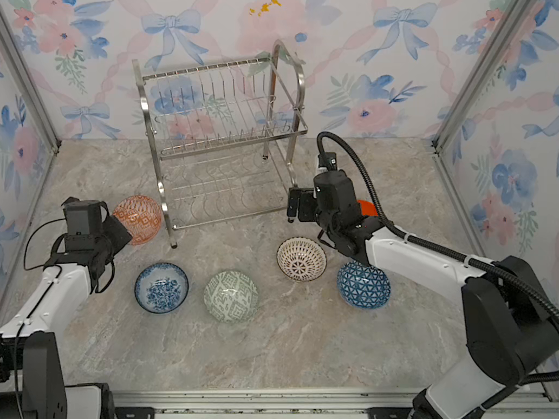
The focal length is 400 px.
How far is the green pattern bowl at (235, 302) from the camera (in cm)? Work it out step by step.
Edges: (216, 321), (254, 284)
Physical size ≈ 11.5 cm
Size in the image = √((254 − 216)² + (321 − 284)²) = 53 px
Distance = focal length × physical size ÷ size in the image = 400 × 11.5 ÷ 53 = 86.8 cm
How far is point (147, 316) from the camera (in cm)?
89.3
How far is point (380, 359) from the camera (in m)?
0.838
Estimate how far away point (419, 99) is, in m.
1.139
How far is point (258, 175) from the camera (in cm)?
114.6
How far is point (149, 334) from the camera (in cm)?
87.2
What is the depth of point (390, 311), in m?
0.904
